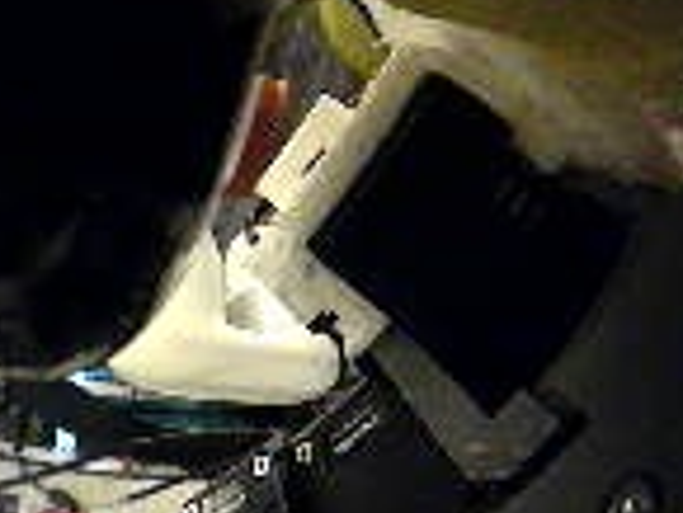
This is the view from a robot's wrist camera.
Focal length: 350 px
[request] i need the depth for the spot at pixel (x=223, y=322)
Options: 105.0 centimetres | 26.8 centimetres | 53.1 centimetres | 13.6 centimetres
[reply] 26.8 centimetres
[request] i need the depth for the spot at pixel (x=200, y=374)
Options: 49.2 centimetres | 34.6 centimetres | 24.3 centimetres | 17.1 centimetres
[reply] 24.3 centimetres
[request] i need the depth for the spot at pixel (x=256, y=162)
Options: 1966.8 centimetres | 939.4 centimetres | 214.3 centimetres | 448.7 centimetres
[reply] 214.3 centimetres
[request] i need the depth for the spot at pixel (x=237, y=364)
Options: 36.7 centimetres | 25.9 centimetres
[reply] 25.9 centimetres
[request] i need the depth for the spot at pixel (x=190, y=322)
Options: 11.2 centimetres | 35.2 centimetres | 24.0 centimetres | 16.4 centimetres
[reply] 24.0 centimetres
